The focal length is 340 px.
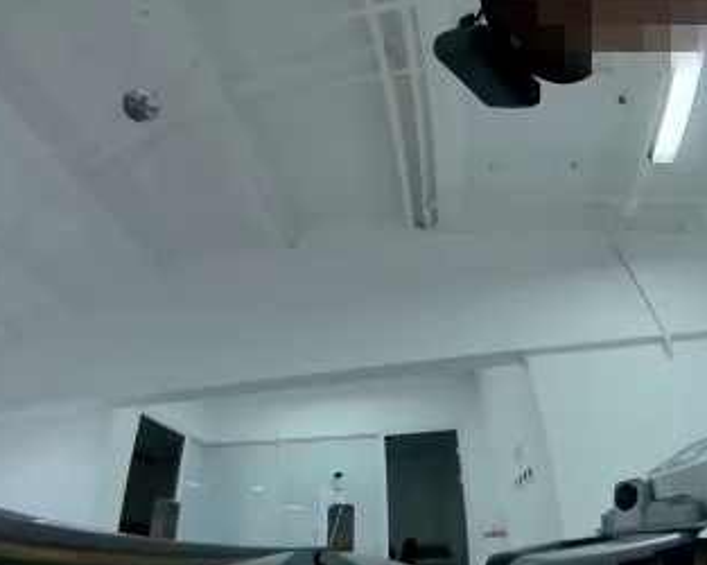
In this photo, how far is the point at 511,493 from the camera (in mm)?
2714

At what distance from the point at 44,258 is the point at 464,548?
623.0 cm

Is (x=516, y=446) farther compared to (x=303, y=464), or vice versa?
(x=303, y=464)

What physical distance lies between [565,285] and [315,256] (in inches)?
90.07

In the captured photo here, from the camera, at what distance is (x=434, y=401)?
4394 millimetres

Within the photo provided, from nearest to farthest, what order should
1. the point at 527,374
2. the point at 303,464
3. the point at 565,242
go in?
the point at 527,374
the point at 565,242
the point at 303,464

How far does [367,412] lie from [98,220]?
399.7cm

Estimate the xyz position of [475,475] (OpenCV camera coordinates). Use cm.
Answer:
(159.3, 229.8, 368.5)

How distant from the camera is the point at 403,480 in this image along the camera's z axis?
398.4 centimetres

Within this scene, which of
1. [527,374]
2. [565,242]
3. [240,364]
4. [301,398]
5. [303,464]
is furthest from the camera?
[301,398]

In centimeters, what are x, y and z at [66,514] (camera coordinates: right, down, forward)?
(-314.7, 230.0, 234.4)

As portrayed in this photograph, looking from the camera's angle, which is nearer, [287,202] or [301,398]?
[287,202]

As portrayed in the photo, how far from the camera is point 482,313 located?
2727mm

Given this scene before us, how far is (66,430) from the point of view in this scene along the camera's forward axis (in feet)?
9.82

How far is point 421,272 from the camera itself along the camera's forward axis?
3098 mm

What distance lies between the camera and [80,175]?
2.79 meters

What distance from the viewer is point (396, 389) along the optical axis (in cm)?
454.8

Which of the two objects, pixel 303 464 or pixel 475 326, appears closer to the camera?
pixel 475 326

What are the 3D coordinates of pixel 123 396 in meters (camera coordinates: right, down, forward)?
(-2.299, 1.017, 2.810)

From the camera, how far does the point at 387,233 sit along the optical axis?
11.489 feet

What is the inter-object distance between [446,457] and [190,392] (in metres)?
3.36

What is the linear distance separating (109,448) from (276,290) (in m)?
2.53

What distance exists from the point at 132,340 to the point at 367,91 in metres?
3.26
